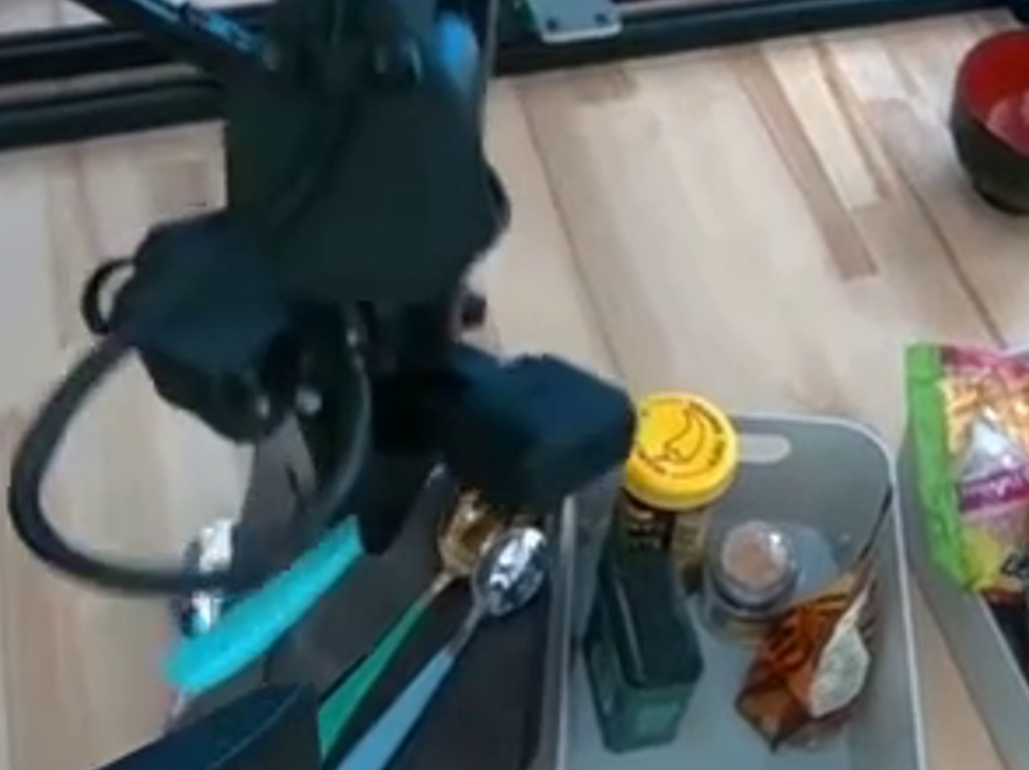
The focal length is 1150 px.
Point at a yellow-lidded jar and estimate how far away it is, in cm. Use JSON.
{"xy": [680, 453], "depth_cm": 45.0}
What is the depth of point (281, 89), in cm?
25.5
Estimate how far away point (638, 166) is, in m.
0.67
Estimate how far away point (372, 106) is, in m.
0.26
